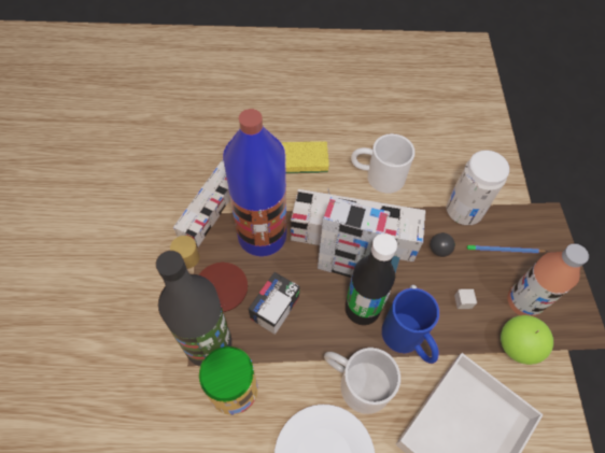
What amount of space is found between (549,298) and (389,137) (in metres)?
0.380

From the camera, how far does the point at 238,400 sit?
2.236 ft

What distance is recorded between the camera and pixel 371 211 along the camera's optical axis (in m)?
0.736

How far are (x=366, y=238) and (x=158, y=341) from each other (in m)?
0.370

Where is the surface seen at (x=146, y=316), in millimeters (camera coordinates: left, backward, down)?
(254, -832, 148)

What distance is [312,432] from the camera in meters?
0.748

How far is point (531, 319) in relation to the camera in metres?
0.778

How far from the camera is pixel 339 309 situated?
2.771ft

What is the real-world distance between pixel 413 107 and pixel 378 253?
1.749ft

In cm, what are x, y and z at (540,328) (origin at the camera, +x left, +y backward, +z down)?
(-35.8, -76.6, 15.4)

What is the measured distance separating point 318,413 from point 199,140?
567 millimetres

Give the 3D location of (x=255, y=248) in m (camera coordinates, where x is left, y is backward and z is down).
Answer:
(0.080, -0.862, 0.037)

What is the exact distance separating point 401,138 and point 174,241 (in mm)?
441

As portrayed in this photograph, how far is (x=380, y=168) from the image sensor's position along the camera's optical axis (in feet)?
2.971

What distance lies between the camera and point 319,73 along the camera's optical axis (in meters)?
1.111

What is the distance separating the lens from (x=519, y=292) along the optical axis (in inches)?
32.09

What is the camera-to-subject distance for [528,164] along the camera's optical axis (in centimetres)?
195.3

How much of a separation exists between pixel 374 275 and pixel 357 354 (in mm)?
127
